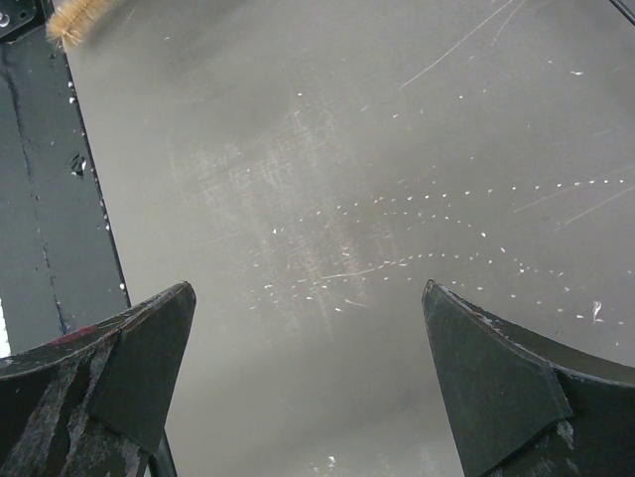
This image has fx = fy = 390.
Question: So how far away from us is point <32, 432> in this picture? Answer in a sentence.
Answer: The camera sees point <32, 432> at a depth of 65 mm.

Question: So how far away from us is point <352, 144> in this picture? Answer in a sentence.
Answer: The camera sees point <352, 144> at a depth of 293 mm.

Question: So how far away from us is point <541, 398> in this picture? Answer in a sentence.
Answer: The camera sees point <541, 398> at a depth of 73 mm.

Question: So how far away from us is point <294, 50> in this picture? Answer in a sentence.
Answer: The camera sees point <294, 50> at a depth of 316 mm.

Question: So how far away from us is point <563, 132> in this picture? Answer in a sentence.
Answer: The camera sees point <563, 132> at a depth of 262 mm.

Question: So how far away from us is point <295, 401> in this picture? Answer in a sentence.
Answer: The camera sees point <295, 401> at a depth of 273 mm.

